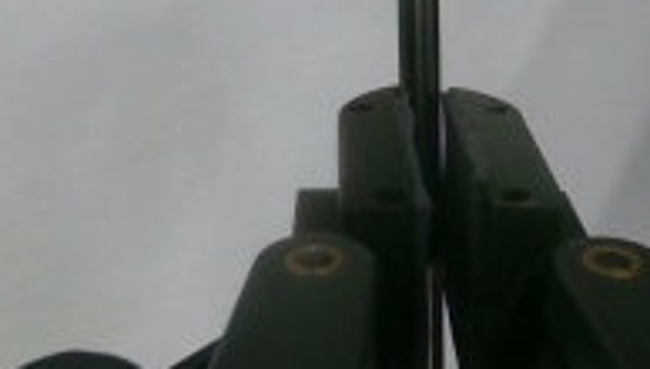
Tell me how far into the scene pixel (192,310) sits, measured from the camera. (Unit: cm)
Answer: 17.1
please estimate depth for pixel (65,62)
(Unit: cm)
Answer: 17.8
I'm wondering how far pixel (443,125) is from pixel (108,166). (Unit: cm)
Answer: 9.4
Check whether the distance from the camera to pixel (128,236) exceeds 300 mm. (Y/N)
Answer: N
